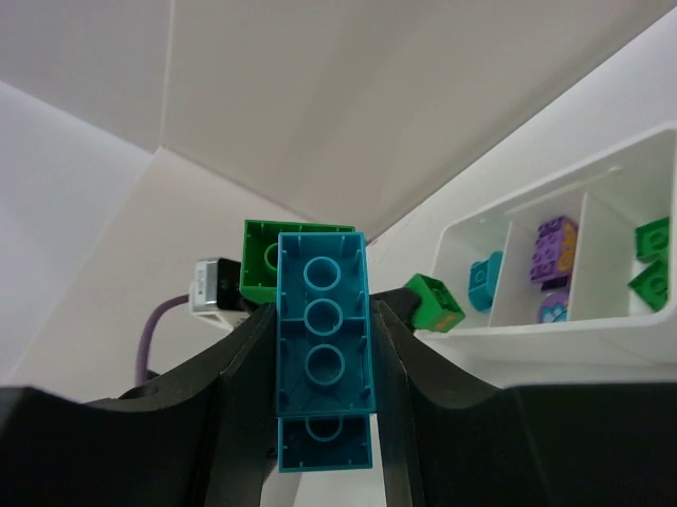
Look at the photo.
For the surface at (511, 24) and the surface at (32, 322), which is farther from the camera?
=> The surface at (32, 322).
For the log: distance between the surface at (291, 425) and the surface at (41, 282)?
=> 879 mm.
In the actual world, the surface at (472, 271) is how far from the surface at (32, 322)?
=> 799 mm.
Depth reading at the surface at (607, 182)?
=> 328 mm.
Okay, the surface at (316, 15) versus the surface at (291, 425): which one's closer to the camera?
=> The surface at (291, 425).
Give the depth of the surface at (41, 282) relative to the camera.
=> 806 mm.
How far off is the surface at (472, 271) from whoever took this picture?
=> 456 mm.
